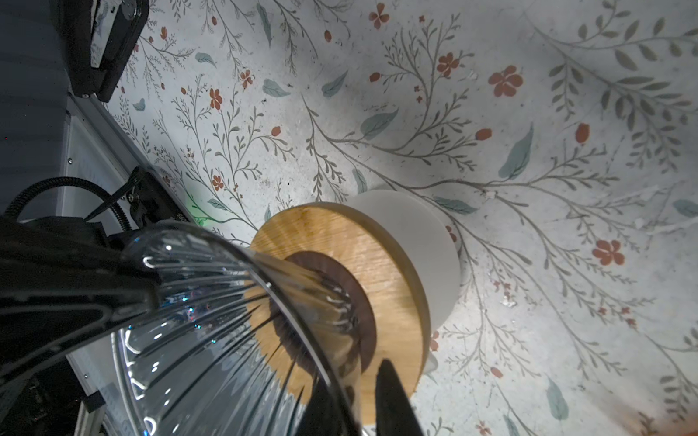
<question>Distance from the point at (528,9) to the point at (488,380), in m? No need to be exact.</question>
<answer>0.22 m</answer>
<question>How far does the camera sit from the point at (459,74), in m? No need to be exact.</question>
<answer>0.18 m</answer>
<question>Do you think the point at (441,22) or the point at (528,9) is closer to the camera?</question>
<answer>The point at (528,9)</answer>
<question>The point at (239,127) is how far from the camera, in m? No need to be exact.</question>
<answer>0.28 m</answer>
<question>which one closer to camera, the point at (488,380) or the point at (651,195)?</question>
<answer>The point at (651,195)</answer>
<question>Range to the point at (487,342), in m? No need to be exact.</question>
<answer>0.20 m</answer>
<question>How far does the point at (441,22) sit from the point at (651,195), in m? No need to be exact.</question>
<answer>0.14 m</answer>
